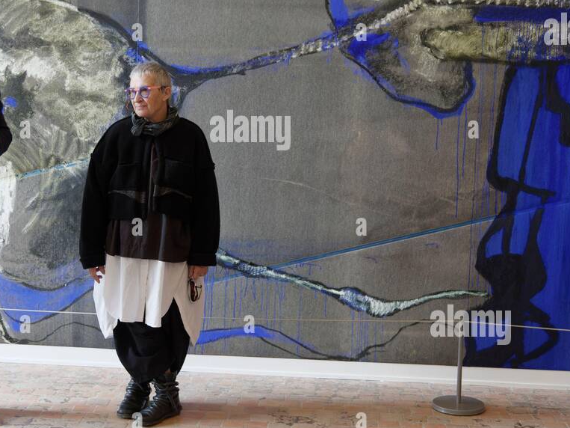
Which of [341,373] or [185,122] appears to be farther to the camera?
[341,373]

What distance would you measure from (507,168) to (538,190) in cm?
20

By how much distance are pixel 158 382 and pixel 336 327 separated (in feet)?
4.11

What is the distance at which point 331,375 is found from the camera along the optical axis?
199 inches

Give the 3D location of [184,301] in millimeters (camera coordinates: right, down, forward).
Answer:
(-467, 408, 4131)

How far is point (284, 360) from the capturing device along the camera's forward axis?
16.7 feet

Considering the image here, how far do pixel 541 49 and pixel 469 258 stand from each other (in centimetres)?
121

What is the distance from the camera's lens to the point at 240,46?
16.2 feet

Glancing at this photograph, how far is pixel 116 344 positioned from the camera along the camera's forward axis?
13.6 feet

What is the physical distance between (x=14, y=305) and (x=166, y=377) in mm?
1412

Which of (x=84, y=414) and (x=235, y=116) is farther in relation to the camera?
(x=235, y=116)

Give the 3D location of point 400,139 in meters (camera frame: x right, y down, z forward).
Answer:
(0.64, -0.41, 4.93)

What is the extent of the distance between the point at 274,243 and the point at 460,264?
1039 mm

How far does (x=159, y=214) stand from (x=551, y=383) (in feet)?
8.01

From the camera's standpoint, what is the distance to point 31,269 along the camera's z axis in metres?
5.13

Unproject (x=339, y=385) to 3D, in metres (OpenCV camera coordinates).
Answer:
(0.30, 0.94, 4.91)

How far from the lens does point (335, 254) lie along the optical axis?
16.4 ft

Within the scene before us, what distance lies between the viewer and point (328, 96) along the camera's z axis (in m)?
4.93

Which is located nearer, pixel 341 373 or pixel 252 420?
pixel 252 420

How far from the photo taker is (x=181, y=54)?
4954mm

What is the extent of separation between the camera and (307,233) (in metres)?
5.00
